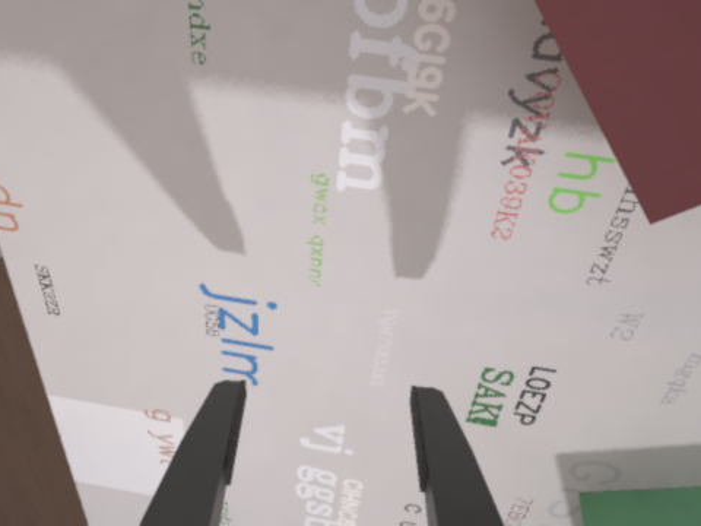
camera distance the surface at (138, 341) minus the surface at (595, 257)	4 cm
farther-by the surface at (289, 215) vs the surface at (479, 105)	2 cm
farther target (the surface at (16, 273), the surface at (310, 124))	the surface at (16, 273)
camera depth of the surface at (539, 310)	15 cm
